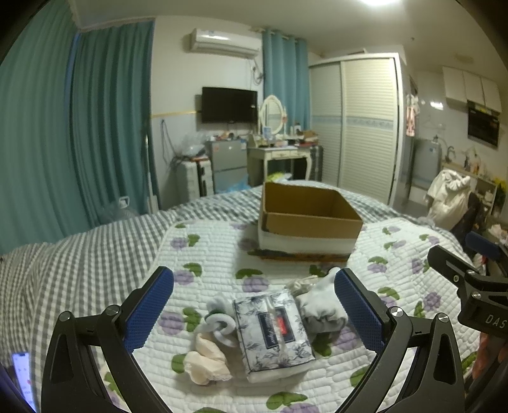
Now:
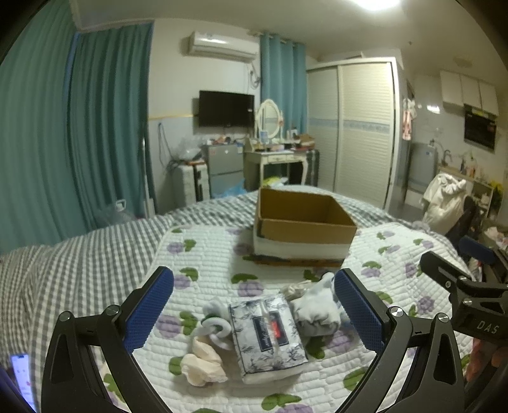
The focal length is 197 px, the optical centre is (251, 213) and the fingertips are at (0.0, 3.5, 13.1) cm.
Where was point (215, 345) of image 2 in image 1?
[219, 342]
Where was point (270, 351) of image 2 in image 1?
[276, 349]
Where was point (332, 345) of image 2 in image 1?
[339, 341]
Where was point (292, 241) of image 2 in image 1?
[298, 235]
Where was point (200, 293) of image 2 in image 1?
[204, 289]
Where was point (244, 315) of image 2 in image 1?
[249, 311]
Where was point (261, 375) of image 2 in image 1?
[266, 373]
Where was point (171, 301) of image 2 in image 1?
[174, 297]
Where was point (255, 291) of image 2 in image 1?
[260, 287]
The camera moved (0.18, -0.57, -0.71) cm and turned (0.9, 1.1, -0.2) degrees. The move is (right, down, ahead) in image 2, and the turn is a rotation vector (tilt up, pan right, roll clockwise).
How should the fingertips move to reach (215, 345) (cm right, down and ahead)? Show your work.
Match in image 1: (219, 342)
Lens distortion: too large to triangulate
Depth by eye ≈ 22.2 cm
Right of the camera ≈ -4.9 cm
Down from the camera ≈ 17.9 cm
Offset = (right, down, depth) − fingertips = (-4.9, 17.9, 22.2) − (0.0, 3.5, 13.1) = (-4.9, 14.4, 9.1) cm
Would the fingertips close on that exact spot? no
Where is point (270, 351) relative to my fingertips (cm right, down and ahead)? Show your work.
Match in image 1: (276, 349)
Lens distortion: too large to triangulate
Depth by eye ≈ 19.0 cm
Right of the camera ≈ 2.2 cm
Down from the camera ≈ 16.3 cm
Offset = (right, down, depth) − fingertips = (2.2, 16.3, 19.0) − (0.0, 3.5, 13.1) = (2.2, 12.8, 5.9) cm
Would the fingertips close on that exact spot? no
